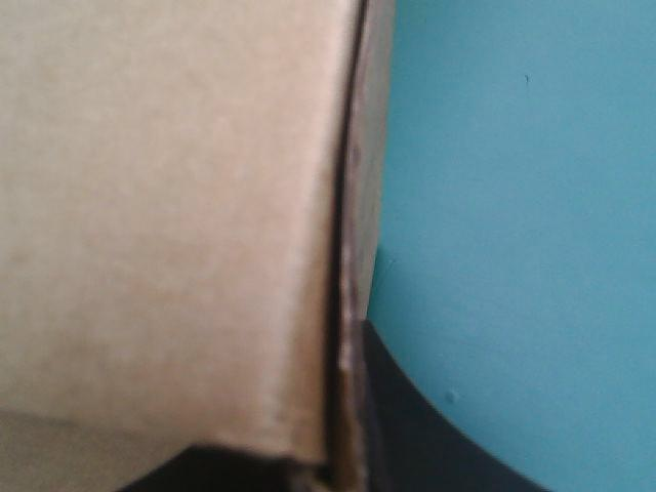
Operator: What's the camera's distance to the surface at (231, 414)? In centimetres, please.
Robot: 6.4
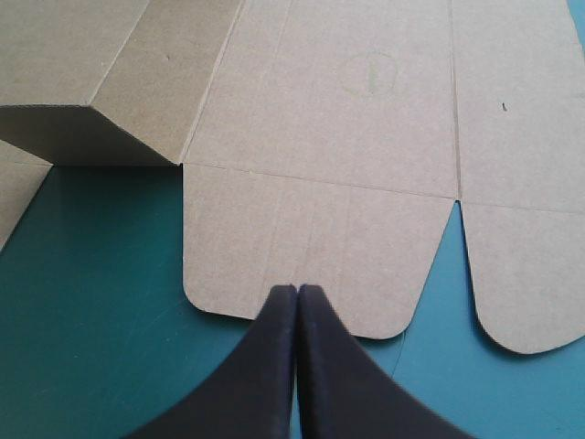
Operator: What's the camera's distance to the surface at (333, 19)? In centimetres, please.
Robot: 40.5
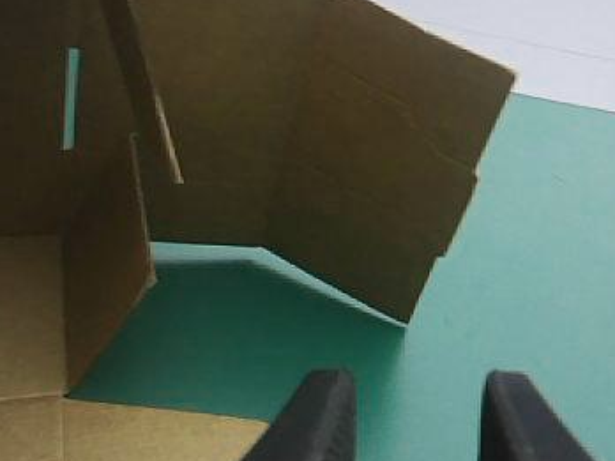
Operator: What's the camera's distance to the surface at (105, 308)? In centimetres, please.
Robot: 43.0
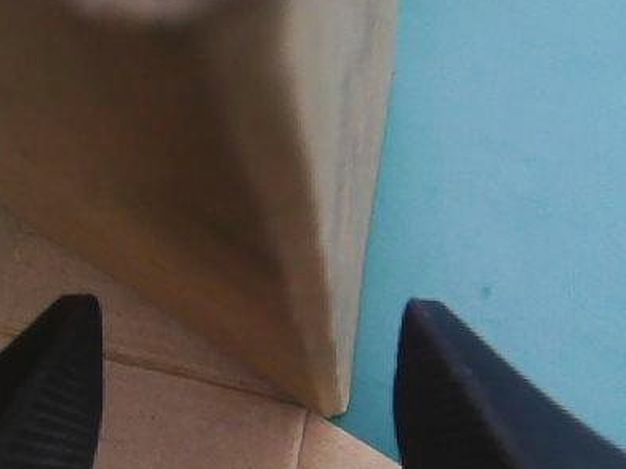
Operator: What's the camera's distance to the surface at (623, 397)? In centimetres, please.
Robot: 21.0
